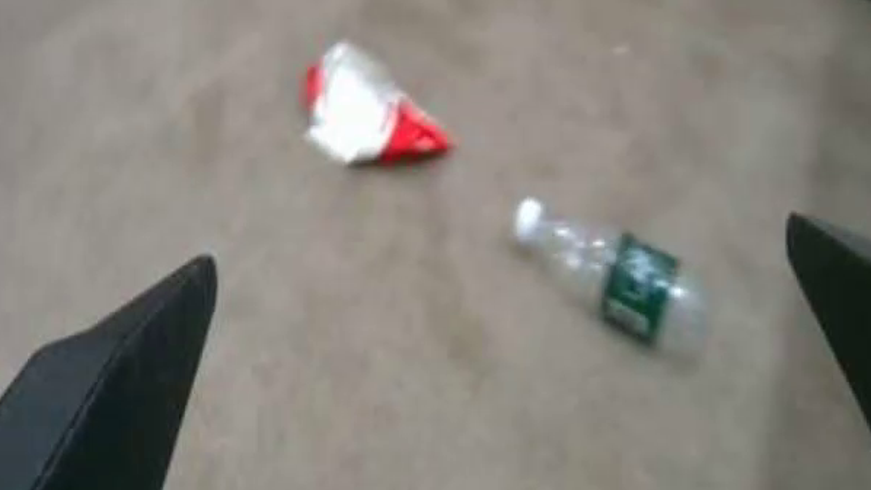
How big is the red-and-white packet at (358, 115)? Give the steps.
True size ≈ 12.7 cm
Endpoints: (311, 67), (401, 159)
Size in the image = √((401 − 311)² + (159 − 67)²) = 129 px
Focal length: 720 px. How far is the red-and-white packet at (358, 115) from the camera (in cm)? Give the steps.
Depth = focal length × true size / size in the image = 720 × 12.7 / 129 = 70.9 cm
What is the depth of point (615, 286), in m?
0.62
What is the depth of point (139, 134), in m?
0.70
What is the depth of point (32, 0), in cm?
80.7
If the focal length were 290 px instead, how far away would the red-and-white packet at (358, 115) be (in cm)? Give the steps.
Depth = focal length × true size / size in the image = 290 × 12.7 / 129 = 28.6 cm
